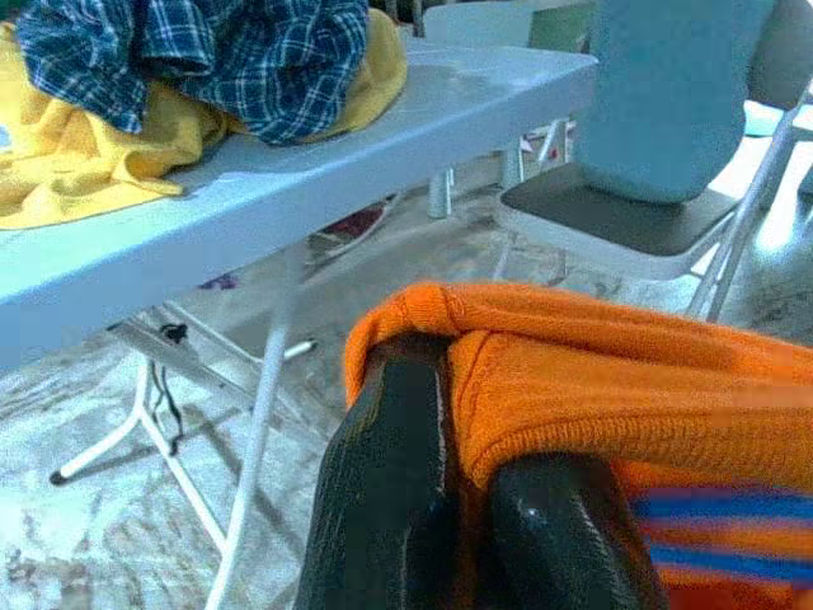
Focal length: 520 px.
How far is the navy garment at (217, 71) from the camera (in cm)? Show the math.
True size ~ 19.7 cm
Edges: (28, 71), (355, 71)
Size in the image = 355 - 28 = 327 px
Depth = focal length * true size / size in the image = 520 * 19.7 / 327 = 31.3 cm
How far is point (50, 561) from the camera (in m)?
0.89
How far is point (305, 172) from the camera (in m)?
0.34
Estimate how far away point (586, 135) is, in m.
1.00
